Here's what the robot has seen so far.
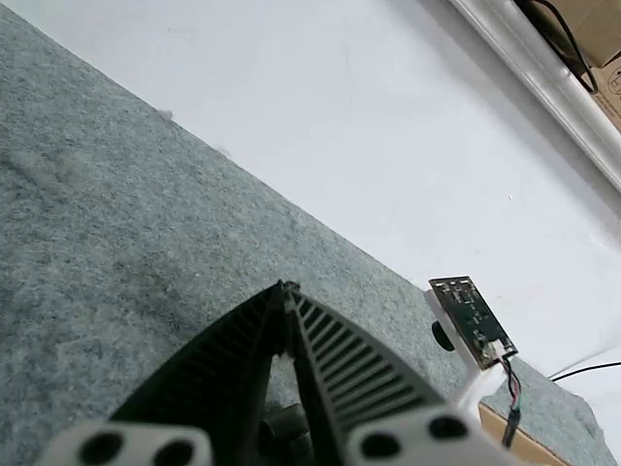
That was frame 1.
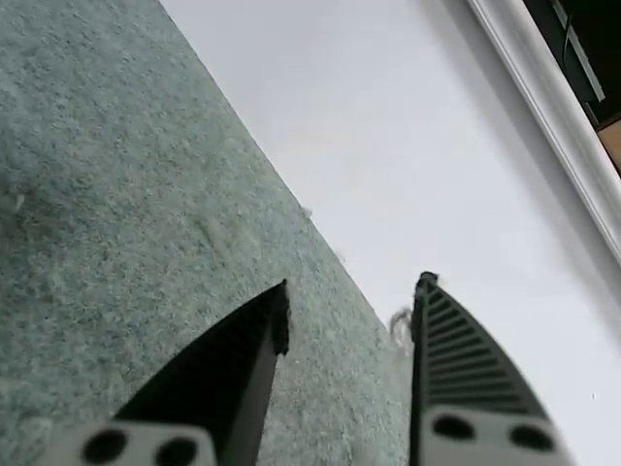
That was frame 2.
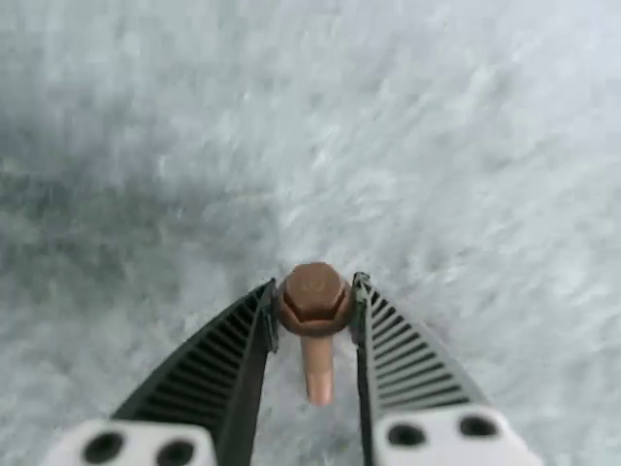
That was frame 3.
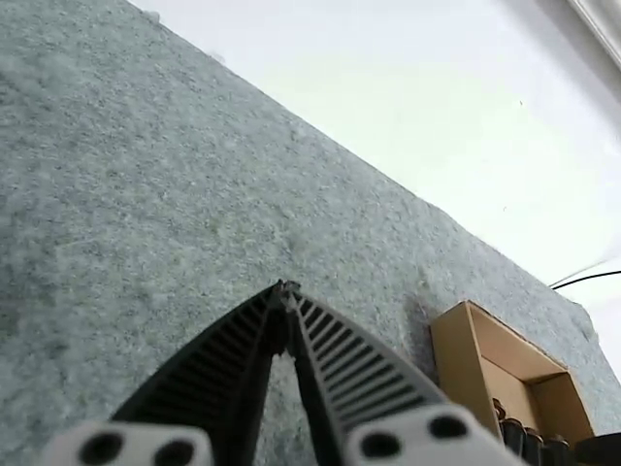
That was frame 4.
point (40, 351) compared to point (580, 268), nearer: point (40, 351)
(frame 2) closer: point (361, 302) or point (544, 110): point (544, 110)
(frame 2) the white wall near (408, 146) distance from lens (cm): 42.9
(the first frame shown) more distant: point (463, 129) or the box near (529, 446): point (463, 129)
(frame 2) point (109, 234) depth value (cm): 24.4
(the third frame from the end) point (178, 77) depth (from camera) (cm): 39.5
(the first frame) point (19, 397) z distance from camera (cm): 17.5
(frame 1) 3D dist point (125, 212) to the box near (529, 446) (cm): 37.6
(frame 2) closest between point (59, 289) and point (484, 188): point (59, 289)
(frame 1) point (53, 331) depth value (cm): 20.3
